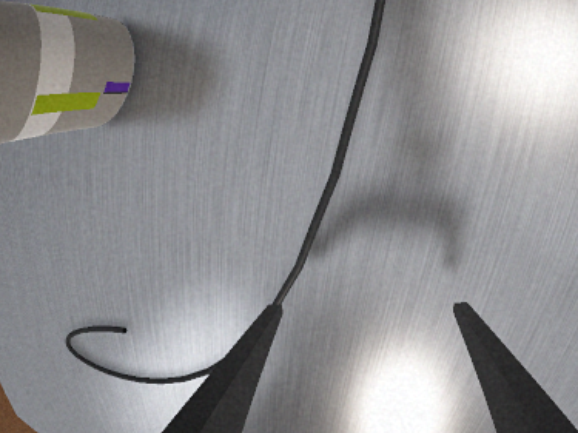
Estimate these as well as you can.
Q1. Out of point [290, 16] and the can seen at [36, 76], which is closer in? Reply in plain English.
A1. The can seen at [36, 76] is nearer the lens.

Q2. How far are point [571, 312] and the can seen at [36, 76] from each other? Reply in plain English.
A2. About 12.1 in, straight-line.

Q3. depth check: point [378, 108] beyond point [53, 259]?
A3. Nope

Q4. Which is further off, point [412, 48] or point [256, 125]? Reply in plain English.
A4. It's point [256, 125].

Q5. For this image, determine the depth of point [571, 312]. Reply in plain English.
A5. It's 6.0 in away.

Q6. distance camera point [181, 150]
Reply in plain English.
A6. It's 8.1 in away.

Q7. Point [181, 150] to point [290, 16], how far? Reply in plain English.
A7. Roughly 3.8 in.

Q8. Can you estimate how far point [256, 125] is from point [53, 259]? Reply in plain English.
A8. Estimated: 9.1 in.

